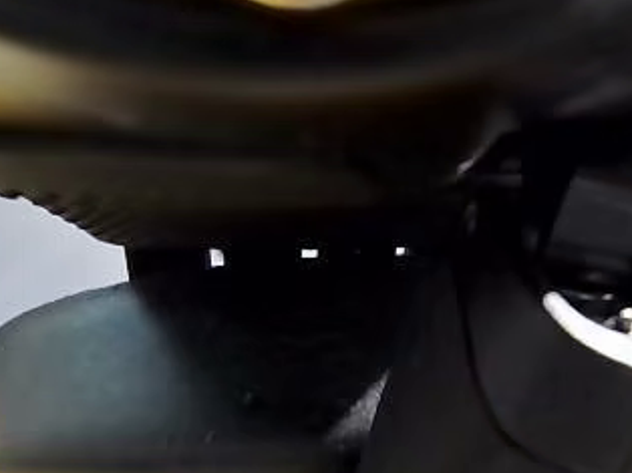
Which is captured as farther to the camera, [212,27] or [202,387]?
[202,387]

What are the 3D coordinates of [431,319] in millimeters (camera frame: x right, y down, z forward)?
(12, 8, 60)

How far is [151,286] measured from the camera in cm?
9.4

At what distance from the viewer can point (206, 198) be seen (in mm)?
62

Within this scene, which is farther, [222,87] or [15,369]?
[15,369]

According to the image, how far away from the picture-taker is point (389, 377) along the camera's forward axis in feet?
0.21

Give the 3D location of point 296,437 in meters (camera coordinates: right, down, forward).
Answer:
(-0.002, 0.024, 0.069)

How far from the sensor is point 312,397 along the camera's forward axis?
0.07 meters

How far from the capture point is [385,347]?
0.07 m

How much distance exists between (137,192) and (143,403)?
0.03 metres

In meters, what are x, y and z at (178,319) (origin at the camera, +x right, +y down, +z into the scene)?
(-0.020, 0.012, 0.087)

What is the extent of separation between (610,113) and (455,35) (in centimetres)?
1.5

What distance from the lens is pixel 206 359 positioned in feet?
0.26

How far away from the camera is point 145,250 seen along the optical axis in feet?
0.32

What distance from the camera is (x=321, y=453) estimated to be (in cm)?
6.7

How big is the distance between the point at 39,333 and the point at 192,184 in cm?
5.6

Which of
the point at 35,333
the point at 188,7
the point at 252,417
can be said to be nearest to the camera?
the point at 188,7

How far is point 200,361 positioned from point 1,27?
0.04 meters

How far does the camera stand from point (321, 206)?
6.2 centimetres

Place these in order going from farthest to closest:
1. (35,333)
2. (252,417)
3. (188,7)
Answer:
(35,333) > (252,417) > (188,7)

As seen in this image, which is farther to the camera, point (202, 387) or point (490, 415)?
point (202, 387)

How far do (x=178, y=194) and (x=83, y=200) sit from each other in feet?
0.04

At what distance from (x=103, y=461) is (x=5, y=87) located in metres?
0.05
